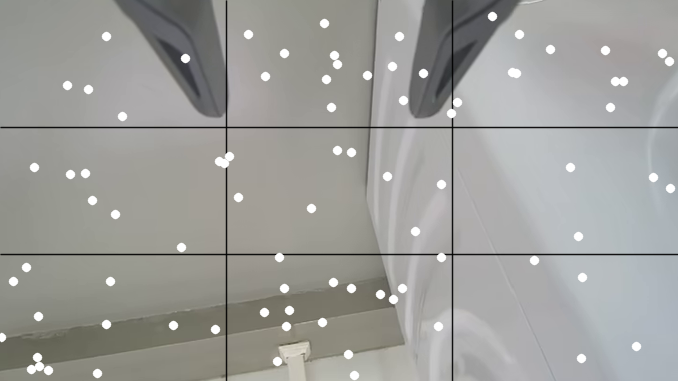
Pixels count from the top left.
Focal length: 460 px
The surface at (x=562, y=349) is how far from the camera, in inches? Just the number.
10.2
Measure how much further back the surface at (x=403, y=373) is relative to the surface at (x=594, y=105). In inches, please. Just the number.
37.2
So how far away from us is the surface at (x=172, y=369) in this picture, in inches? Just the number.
47.1
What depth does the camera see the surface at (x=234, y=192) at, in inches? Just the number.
31.5
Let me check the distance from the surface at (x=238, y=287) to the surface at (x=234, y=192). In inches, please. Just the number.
13.9
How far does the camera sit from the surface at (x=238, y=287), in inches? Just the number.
42.3
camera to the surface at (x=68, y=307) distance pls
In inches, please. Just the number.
39.8
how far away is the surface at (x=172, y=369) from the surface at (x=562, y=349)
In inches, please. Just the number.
44.9
